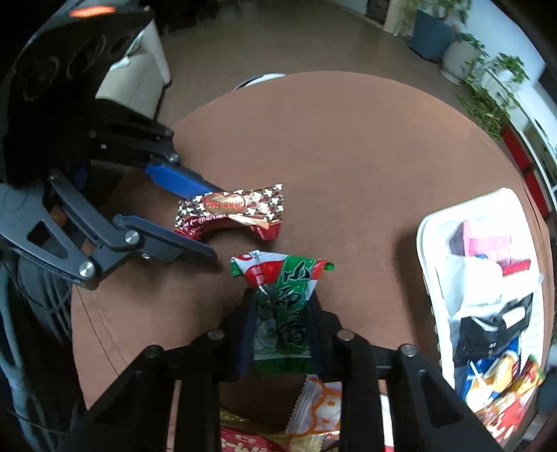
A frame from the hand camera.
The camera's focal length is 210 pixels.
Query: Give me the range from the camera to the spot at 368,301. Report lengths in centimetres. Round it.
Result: 12 centimetres.
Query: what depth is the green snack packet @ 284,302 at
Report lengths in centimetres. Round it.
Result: 10 centimetres.
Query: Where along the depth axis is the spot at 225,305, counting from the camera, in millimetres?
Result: 118 millimetres.
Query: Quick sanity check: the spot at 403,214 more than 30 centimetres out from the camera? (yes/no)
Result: No.
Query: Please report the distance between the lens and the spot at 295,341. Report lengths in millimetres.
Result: 98 millimetres.
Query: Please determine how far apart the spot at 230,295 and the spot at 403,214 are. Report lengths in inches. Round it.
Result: 5 inches.
